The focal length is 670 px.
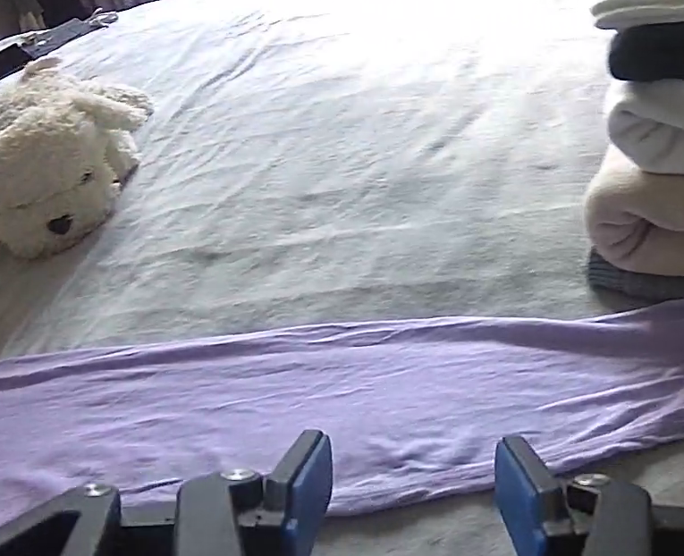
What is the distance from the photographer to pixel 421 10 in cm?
81.3

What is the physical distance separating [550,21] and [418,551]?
0.613m

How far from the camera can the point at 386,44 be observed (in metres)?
0.730

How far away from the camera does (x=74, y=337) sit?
425 millimetres

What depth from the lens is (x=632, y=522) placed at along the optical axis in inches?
3.11

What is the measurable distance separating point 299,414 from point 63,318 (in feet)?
0.730

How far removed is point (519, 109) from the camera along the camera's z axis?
0.517m

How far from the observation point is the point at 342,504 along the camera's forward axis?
0.872 feet

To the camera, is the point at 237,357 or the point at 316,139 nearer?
the point at 237,357

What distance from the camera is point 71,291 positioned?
1.555 ft

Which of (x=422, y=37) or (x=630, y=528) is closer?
(x=630, y=528)

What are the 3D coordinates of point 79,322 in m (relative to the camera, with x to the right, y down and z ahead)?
(-0.183, 0.030, 0.438)

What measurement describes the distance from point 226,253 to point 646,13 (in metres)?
0.313

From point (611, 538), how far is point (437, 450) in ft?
0.673

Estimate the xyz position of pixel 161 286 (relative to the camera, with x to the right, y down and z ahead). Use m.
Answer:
(-0.124, 0.005, 0.445)

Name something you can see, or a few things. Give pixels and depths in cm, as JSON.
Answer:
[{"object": "white plush dog", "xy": [43, 166], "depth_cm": 50.6}]

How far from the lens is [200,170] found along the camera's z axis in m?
0.582

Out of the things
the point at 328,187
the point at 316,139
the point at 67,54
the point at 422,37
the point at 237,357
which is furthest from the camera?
the point at 67,54
